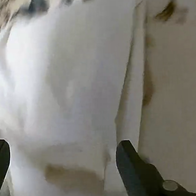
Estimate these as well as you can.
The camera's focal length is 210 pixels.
**Question:** Let me know the depth of pixel [183, 39].
**Answer:** 6.7 in.

**Question:** From the camera, how far is pixel [194, 151]?
**Answer:** 6.2 in.

**Question:** How much extra distance from the camera does pixel [190, 0] have compared with pixel [152, 184]?
**Answer:** 3.2 in.

**Question:** Is pixel [172, 40] set back farther from the camera than pixel [135, 192]? True or false?
**Answer:** True.

